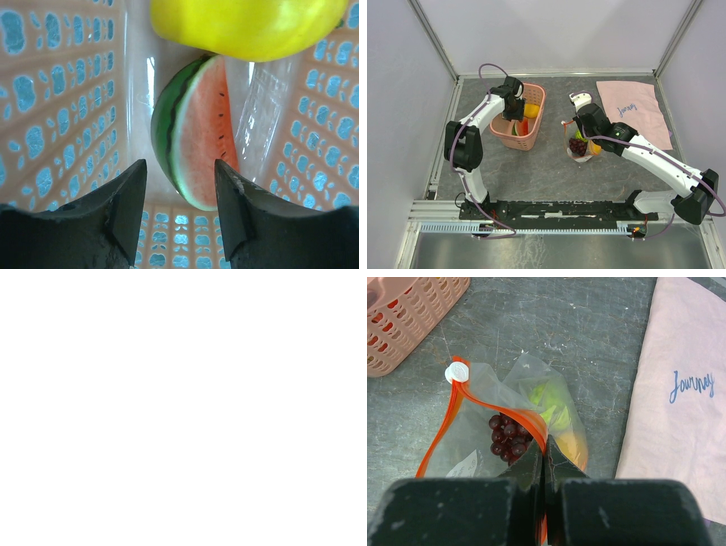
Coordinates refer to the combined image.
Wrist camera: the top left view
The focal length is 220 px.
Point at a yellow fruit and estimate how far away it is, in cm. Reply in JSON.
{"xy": [247, 25], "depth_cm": 12.4}
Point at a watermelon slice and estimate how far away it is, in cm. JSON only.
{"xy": [196, 145], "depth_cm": 16.3}
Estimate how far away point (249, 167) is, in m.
0.246
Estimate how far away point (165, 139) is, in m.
0.157
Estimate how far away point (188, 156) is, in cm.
16.2
